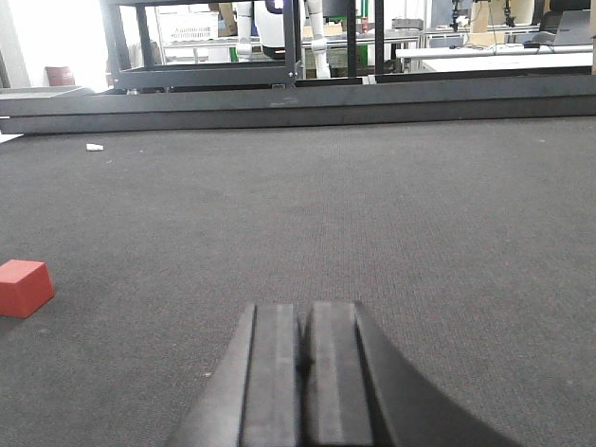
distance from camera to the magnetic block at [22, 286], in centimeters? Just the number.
38.5
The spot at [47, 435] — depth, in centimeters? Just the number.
27.9
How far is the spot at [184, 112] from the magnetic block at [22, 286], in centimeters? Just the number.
68.4
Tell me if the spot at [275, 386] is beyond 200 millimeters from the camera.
no
